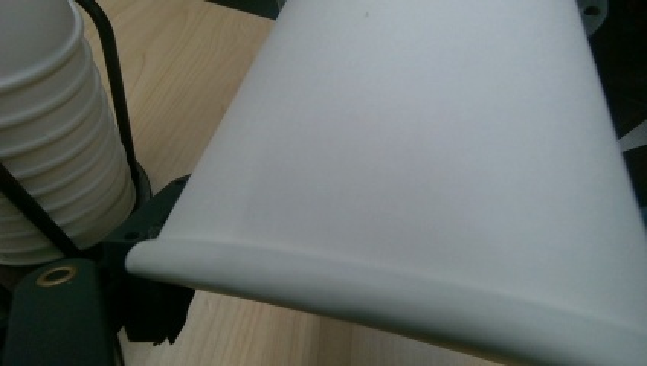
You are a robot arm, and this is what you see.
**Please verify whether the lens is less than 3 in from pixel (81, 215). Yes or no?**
no

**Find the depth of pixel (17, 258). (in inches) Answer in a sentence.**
The distance between the lens and pixel (17, 258) is 6.7 in.

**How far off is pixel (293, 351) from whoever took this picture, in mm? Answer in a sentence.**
The z-distance from the camera to pixel (293, 351) is 193 mm.

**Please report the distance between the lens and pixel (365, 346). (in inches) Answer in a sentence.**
The camera is separated from pixel (365, 346) by 8.1 in.

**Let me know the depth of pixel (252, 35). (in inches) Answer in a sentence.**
From where the picture was taken, pixel (252, 35) is about 16.0 in away.

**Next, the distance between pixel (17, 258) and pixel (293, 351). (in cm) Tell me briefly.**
Straight-line distance, pixel (17, 258) to pixel (293, 351): 15.5 cm.

